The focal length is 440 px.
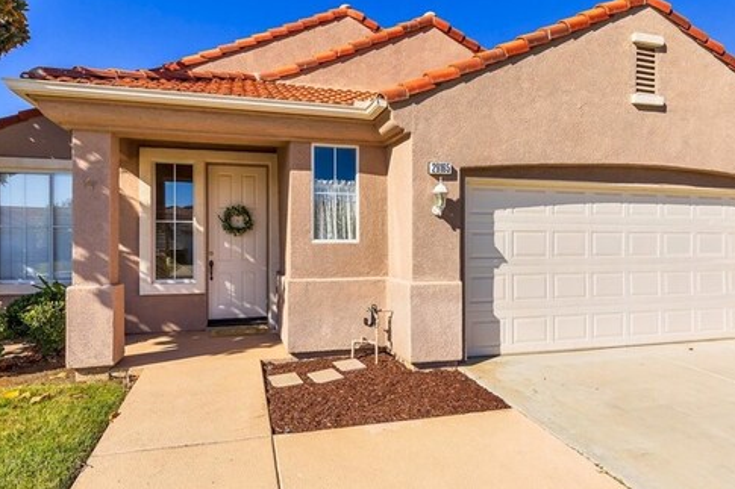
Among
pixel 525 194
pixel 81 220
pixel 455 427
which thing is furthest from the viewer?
pixel 525 194

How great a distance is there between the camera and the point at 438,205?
6426 mm

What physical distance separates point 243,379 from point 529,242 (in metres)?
4.88

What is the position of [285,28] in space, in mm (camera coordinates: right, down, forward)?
(-1795, -4732, 9560)

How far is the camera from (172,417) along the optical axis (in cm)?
471

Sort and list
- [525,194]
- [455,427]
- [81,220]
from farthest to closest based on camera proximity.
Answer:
[525,194] > [81,220] > [455,427]

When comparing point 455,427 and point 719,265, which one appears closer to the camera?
point 455,427

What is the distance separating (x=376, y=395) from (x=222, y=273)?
4.65 m

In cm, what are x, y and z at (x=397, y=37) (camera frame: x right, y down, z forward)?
(60, -420, 890)

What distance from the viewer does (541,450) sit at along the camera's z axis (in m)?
4.08

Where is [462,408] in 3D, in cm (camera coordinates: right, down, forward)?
(107, 184, 500)

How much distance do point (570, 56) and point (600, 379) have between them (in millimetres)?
4900

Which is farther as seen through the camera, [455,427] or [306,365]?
[306,365]

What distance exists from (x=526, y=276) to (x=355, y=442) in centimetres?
430

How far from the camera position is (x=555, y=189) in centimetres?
740

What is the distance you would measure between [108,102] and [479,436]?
20.6 feet

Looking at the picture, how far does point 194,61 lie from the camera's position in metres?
9.04

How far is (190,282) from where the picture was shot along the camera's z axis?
8.29 m

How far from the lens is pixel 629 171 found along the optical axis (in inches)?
302

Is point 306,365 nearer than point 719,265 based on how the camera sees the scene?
Yes

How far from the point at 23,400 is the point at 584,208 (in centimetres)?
846

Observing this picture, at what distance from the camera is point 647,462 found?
389 cm

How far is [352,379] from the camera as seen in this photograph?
588 centimetres
